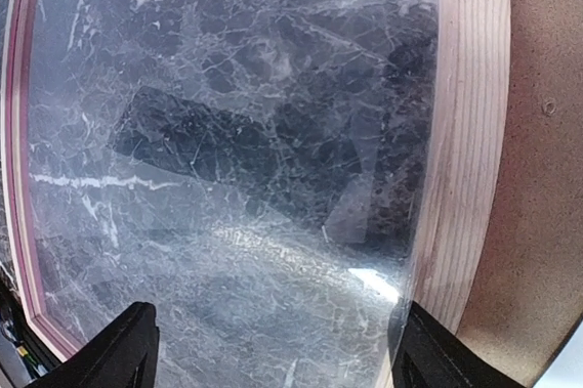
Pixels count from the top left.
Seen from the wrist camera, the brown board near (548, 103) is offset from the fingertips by 8 centimetres right.
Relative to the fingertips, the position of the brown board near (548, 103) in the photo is higher.
